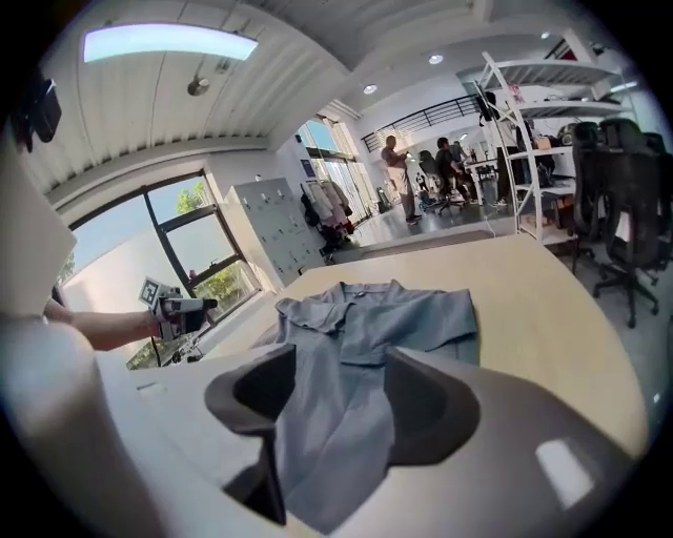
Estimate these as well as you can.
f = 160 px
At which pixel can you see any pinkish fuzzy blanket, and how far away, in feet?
I can't tell, because I don't see any pinkish fuzzy blanket.

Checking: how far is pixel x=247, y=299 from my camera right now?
Somewhere near 7.3 feet.

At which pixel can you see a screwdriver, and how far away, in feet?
I can't find the screwdriver in this picture.

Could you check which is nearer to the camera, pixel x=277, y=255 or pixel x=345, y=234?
The closer one is pixel x=277, y=255.

